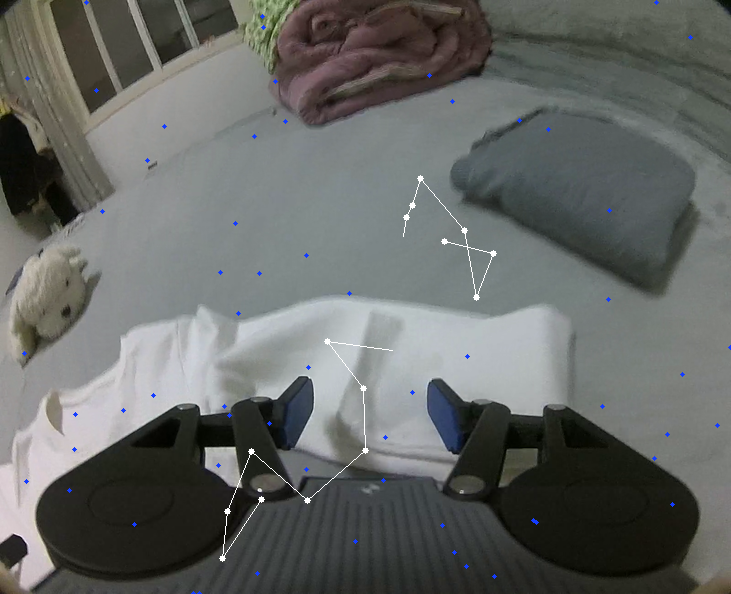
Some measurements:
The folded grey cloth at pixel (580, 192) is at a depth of 19.7cm.
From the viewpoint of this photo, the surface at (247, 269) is 33.7cm away.
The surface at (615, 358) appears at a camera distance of 15.6cm.
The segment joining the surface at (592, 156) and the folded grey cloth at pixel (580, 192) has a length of 5.6cm.
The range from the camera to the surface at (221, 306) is 30.1cm.
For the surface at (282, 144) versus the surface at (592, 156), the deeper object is the surface at (282, 144).
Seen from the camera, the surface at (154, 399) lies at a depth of 21.9cm.
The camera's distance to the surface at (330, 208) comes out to 38.4cm.
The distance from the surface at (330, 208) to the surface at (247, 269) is 12.0cm.
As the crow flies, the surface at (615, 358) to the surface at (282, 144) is 70.8cm.
